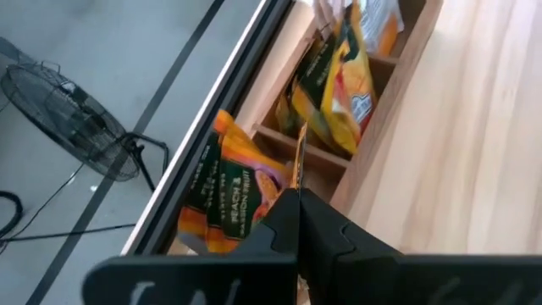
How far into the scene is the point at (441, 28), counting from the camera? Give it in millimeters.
roughly 229 mm
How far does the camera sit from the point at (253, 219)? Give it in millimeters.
roughly 138 mm
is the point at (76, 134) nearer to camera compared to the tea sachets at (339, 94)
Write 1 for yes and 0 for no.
0
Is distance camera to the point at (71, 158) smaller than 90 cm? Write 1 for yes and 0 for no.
0
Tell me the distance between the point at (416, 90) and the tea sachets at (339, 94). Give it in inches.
roughly 4.0 in
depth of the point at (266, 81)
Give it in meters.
roughly 0.252 m
